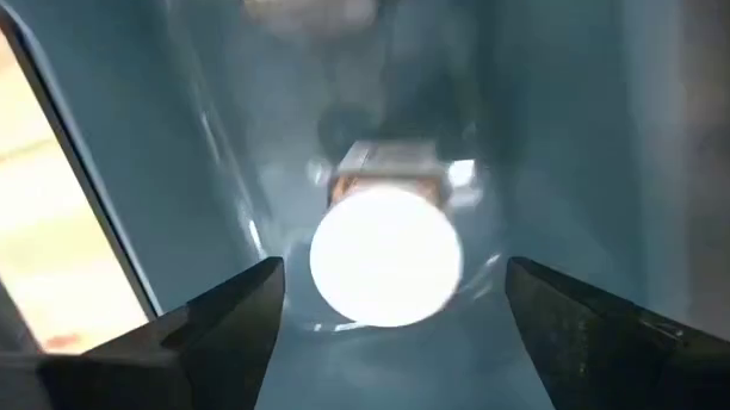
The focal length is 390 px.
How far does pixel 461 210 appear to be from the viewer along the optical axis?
22.0cm

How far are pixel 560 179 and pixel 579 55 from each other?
0.06 meters

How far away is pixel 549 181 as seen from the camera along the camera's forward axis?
0.21 m

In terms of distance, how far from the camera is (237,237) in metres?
0.23

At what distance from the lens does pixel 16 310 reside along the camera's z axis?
0.889ft

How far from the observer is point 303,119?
21.4 cm

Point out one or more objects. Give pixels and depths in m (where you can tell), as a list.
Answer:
- blue-grey bin (598,119): 0.198 m
- jar (385,255)

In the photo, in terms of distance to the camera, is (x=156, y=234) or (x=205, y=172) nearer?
(x=156, y=234)

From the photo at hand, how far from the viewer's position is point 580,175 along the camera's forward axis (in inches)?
8.17

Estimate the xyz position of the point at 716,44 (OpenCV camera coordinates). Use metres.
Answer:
(0.167, -0.076, 0.183)

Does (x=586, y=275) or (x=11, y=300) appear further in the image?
(x=11, y=300)

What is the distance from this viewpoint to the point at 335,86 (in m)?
0.21

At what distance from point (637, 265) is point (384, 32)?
0.19 metres

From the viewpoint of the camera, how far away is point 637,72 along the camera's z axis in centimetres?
19.0

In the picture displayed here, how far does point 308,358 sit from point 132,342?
0.21 meters

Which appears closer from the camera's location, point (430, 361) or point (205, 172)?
point (205, 172)

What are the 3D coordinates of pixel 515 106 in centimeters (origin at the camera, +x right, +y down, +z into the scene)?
(7.8, -5.1, 20.0)

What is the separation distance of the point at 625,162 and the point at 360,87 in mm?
145
